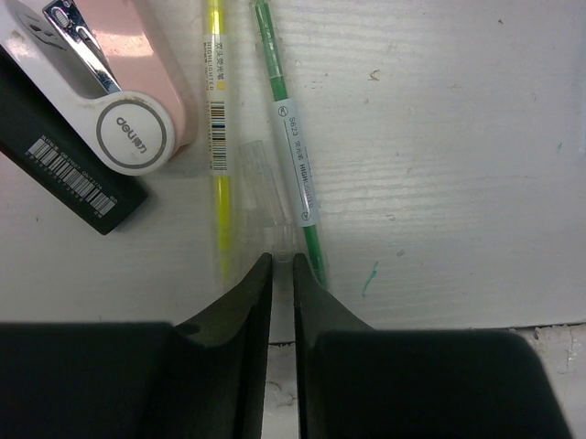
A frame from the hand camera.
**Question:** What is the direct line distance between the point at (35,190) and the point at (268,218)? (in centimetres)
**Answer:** 9.1

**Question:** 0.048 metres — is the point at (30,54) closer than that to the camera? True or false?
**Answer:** False.

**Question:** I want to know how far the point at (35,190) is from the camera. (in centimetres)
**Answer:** 13.7

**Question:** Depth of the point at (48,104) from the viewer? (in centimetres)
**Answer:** 12.0

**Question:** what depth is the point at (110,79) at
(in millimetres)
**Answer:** 109

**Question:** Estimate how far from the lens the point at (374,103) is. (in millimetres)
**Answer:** 137

